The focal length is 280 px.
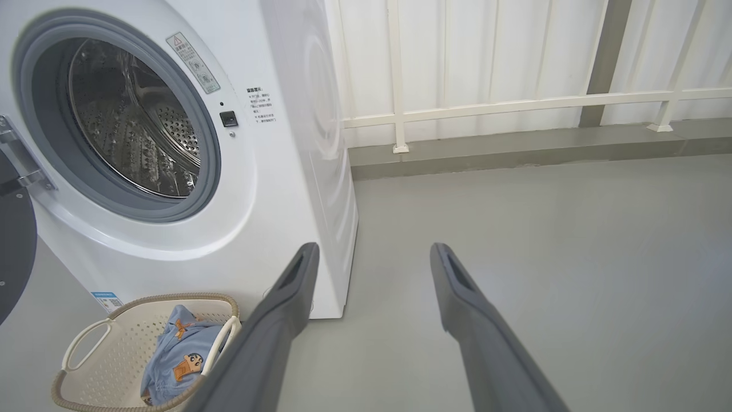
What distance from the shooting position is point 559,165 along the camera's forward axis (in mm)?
1103

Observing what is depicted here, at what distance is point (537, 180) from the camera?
1022mm

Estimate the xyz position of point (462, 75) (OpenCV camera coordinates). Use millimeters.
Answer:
(368, -503, 1080)

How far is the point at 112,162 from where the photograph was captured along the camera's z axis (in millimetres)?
528

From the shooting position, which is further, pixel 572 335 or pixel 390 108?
pixel 390 108

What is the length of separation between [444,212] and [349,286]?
41.6 centimetres

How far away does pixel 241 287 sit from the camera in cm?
55.4

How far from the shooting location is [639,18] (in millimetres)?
903

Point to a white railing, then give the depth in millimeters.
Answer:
[515, 103], 1072 millimeters

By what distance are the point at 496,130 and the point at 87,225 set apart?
136.6cm

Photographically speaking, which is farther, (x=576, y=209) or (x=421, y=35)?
(x=421, y=35)

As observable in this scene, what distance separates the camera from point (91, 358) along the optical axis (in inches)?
18.75

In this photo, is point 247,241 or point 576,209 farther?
point 576,209

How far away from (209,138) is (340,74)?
811 millimetres

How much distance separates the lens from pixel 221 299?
0.535 metres

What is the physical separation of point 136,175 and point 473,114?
1.079m

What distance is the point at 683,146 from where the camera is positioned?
978mm

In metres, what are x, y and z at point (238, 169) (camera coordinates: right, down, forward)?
(-0.198, -0.057, 0.436)
